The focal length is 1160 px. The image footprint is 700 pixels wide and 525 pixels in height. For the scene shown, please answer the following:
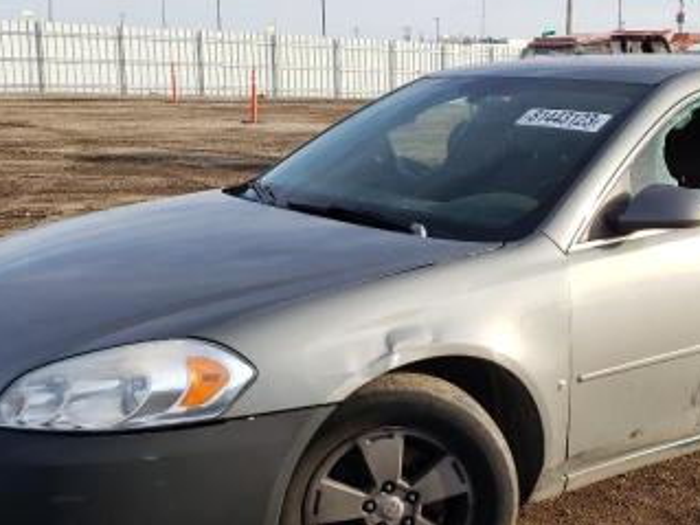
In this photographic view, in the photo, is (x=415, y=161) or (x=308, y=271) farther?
(x=415, y=161)

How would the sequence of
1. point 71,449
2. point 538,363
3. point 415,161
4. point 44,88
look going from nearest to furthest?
point 71,449, point 538,363, point 415,161, point 44,88

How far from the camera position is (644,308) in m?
3.66

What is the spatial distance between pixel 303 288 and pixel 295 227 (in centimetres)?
66

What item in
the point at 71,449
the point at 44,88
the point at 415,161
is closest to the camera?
the point at 71,449

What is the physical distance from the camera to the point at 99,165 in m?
16.1

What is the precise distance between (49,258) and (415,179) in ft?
4.13

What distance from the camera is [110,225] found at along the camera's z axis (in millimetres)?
4195

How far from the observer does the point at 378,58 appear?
50.6 metres

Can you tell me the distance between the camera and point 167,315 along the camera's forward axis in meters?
3.13

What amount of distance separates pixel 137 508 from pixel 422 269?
41.0 inches

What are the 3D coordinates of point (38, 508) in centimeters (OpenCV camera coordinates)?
(-76, 60, 289)

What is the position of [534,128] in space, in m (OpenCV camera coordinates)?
(0.64, -0.46, 4.04)

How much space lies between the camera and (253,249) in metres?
3.63

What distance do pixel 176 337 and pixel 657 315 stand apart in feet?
5.18

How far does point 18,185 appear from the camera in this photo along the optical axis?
1367cm

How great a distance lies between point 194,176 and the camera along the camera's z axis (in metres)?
14.7

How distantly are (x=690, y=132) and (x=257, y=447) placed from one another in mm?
1986

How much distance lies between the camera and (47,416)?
9.62ft

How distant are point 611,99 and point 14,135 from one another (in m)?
18.9

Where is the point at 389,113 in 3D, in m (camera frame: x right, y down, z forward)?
(0.16, -0.59, 4.71)

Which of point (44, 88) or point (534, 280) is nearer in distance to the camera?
point (534, 280)

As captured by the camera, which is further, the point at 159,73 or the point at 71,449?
the point at 159,73
